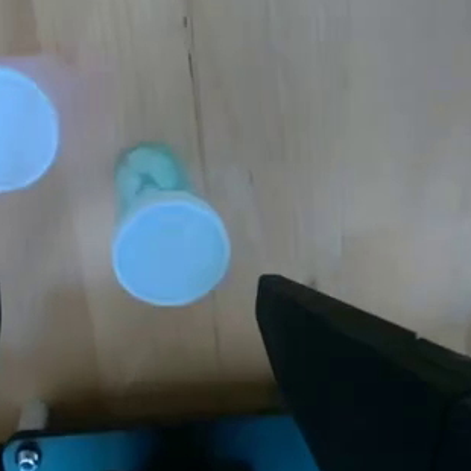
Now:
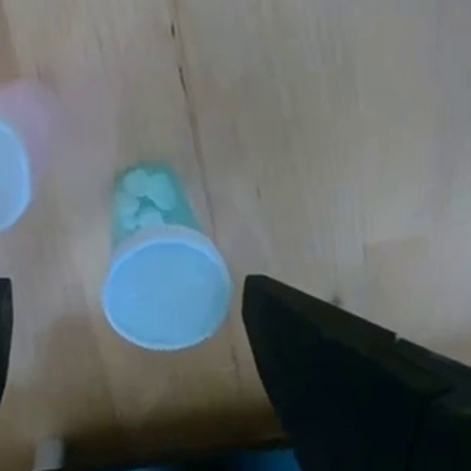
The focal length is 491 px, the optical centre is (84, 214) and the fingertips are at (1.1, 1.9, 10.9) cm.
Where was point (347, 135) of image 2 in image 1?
[335, 131]
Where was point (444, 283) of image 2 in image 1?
[412, 275]
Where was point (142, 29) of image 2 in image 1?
[157, 18]
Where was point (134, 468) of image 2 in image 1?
[116, 430]
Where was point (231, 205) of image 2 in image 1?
[224, 189]
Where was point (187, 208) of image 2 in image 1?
[186, 188]
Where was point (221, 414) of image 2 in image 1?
[201, 385]
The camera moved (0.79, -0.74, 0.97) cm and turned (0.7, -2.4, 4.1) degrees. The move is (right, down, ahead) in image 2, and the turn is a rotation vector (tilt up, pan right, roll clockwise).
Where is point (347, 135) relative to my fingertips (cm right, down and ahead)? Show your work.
Same point in image 1: (335, 131)
Lens distortion: small
Corrected for the turn = (335, 131) rotated by (-0.7, 2.4, -4.1) degrees = (354, 117)
Shift in y = 117 - 135 = -18 px
Pixels from centre = 117 - 214 = -97 px
Depth = (focal length * move down - pixels from centre * move ahead) / shift = (491 * (-0.74) - (-97) * 0.97) / (-18) = (-363.34 - (-94.09)) / (-18) = -269.25 / (-18) = 15.0 cm
Right of the camera = (x - centre x) * depth / focal length = (347 - 84) * 15.0 / 491 = 8.0 cm
Down from the camera = (y - centre y) * depth / focal length = (135 - 214) * 15.0 / 491 = -2.4 cm
From the fingertips = (right, down, depth) - fingertips = (8.0, -2.4, 15.0) - (1.1, 1.9, 10.9) = (6.9, -4.3, 4.1) cm
Between the fingers? no
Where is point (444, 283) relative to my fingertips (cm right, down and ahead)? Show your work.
Same point in image 1: (412, 275)
Lens distortion: small
Corrected for the turn = (412, 275) rotated by (-0.7, 2.4, -4.1) degrees = (447, 258)
Shift in y = 258 - 283 = -25 px
Pixels from centre = 258 - 214 = 44 px
Depth = (focal length * move down - pixels from centre * move ahead) / shift = (491 * (-0.74) - 44 * 0.97) / (-25) = (-363.34 - 42.68) / (-25) = -406.02 / (-25) = 16.2 cm
Right of the camera ≈ 12.1 cm
Down from the camera ≈ 2.3 cm
From the fingertips = (right, down, depth) - fingertips = (12.1, 2.3, 16.2) - (1.1, 1.9, 10.9) = (11.0, 0.4, 5.3) cm
Between the fingers? no
